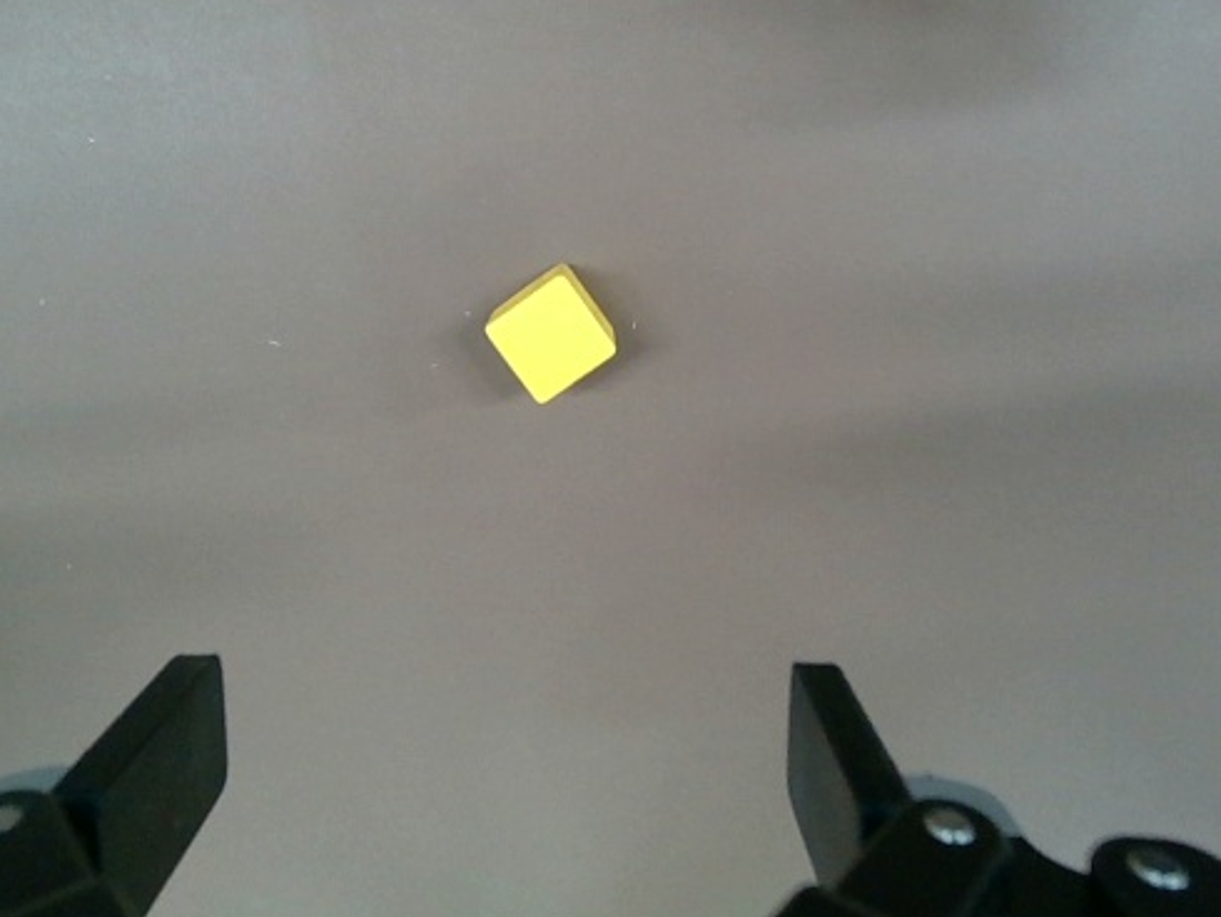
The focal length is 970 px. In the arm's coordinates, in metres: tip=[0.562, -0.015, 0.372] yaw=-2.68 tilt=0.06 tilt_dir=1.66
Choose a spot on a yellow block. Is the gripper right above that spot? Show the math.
Yellow block: pixel (554, 337)
Spot straight below the gripper: (566, 342)
Offset right in the image ≈ -0.006 m
Offset up in the image ≈ 0.003 m
Image right, in the arm's axes = (cos(yaw), sin(yaw)) = (cos(-2.68), sin(-2.68)) = (-0.895, -0.445)
Image up, in the arm's axes = (-sin(yaw), cos(yaw)) = (0.445, -0.895)
Move = offset right × image right + offset up × image up = -0.006 × (-0.895, -0.445) + 0.003 × (0.445, -0.895) = (0.007, 0.000) m
Target = tip + move = (0.562, -0.015) + (0.007, 0.000) = (0.569, -0.015) m
Distance to move = √(0.007² + 0.000²) = 0.007 m
Lined up (within 0.02 m)? 0.007 < 0.02, so yes
